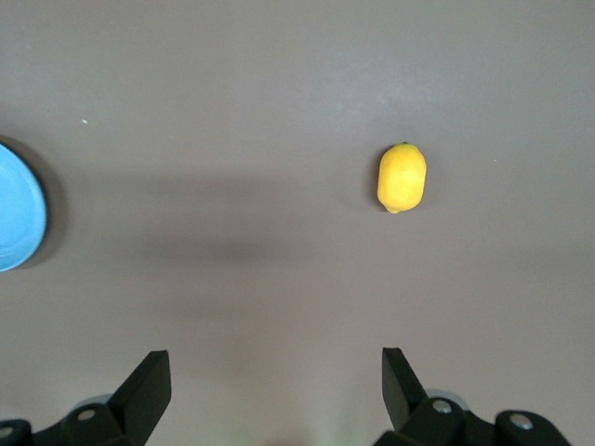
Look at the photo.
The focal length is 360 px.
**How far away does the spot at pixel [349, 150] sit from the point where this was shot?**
About 19 inches.

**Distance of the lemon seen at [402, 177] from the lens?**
About 17 inches.

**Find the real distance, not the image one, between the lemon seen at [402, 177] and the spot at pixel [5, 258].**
About 22 inches.

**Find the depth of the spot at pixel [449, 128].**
About 19 inches.

